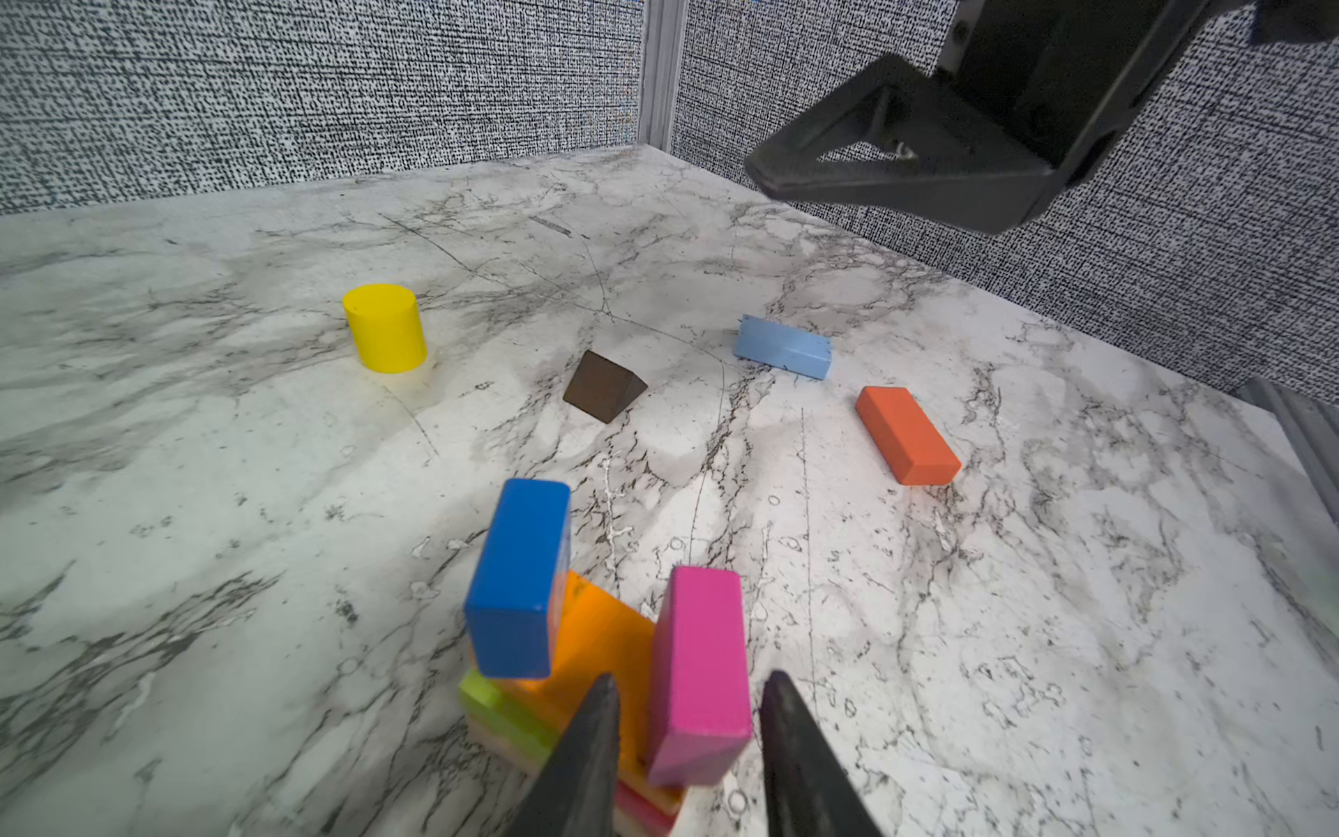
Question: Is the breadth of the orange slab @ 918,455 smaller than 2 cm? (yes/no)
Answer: No.

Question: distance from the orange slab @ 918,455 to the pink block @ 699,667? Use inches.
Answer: 7.6 in

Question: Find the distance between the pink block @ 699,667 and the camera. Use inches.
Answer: 3.3 in from the camera.

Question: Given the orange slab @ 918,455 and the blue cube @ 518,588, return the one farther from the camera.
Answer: The orange slab.

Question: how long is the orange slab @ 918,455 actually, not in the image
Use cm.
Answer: Somewhere around 6.3 cm.

